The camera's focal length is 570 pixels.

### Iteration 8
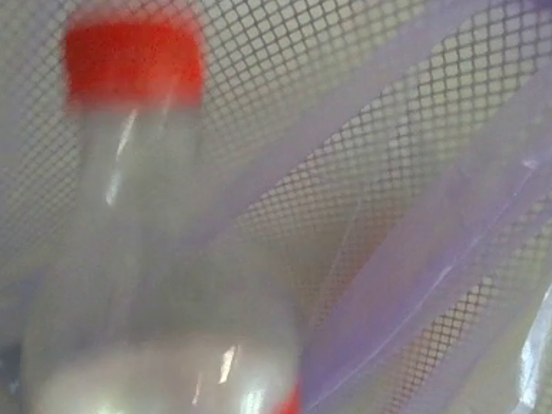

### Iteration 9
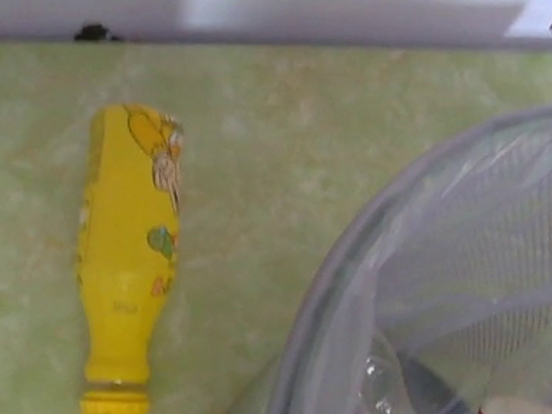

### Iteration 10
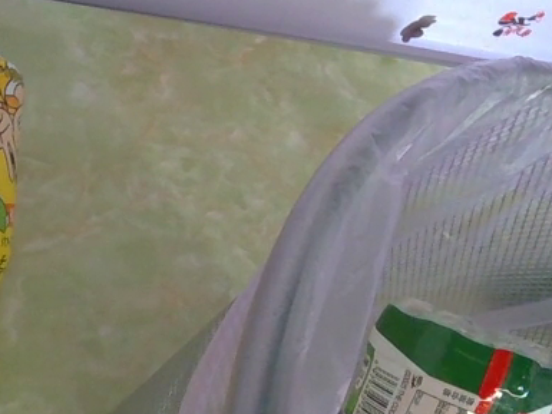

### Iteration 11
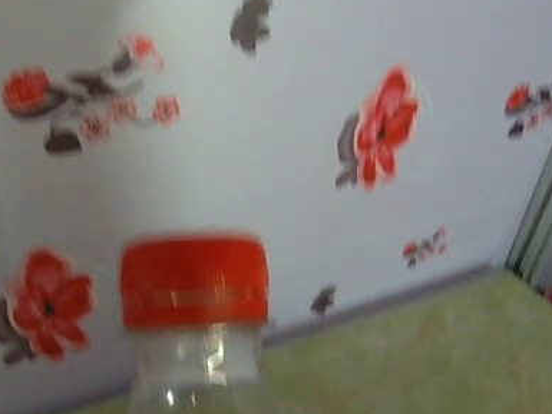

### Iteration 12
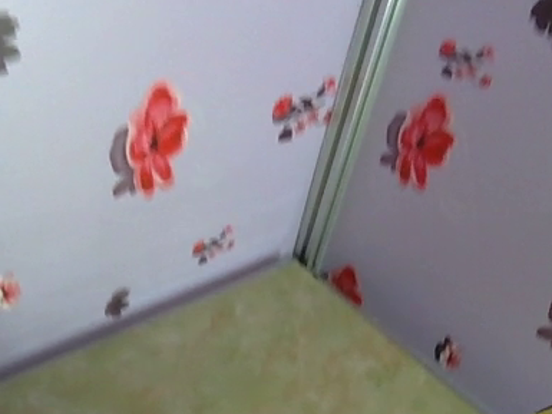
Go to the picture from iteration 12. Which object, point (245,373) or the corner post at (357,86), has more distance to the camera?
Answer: Out of point (245,373) and the corner post at (357,86), the one further from the camera is the corner post at (357,86).
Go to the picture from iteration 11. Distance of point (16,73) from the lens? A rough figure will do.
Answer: Relative to the camera, point (16,73) sits at a depth of 0.36 meters.
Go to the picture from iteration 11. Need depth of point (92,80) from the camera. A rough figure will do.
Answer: Point (92,80) is at a depth of 0.38 meters.
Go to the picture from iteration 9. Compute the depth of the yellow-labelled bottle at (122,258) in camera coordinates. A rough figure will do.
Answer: Measured from the camera, the yellow-labelled bottle at (122,258) is 0.35 meters away.
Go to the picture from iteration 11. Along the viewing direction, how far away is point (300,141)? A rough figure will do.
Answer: Measured from the camera, point (300,141) is 0.50 meters away.
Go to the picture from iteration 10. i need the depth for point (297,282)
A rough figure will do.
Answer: The z-distance from the camera to point (297,282) is 0.09 meters.
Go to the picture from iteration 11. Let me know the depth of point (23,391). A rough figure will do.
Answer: The estimated depth of point (23,391) from the camera is 0.48 meters.
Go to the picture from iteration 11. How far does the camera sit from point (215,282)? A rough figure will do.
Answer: The estimated depth of point (215,282) from the camera is 0.11 meters.
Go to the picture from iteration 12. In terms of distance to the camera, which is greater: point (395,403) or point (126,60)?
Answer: Given point (395,403) and point (126,60), the farther one from the lens is point (395,403).
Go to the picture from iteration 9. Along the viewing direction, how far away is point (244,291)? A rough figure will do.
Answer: Point (244,291) sits 0.43 meters from the camera.
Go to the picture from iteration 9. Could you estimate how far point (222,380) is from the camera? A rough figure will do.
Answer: In camera coordinates, point (222,380) has a depth of 0.39 meters.
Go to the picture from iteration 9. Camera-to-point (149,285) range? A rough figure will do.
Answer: The estimated depth of point (149,285) from the camera is 0.35 meters.
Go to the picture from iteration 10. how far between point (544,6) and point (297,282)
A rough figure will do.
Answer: Point (297,282) lies at a distance from point (544,6) of about 0.71 meters.
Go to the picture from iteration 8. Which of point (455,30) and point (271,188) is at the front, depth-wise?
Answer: Of point (455,30) and point (271,188), the lower depth value goes to point (455,30).
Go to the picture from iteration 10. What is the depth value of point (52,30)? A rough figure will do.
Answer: Point (52,30) sits 0.43 meters from the camera.
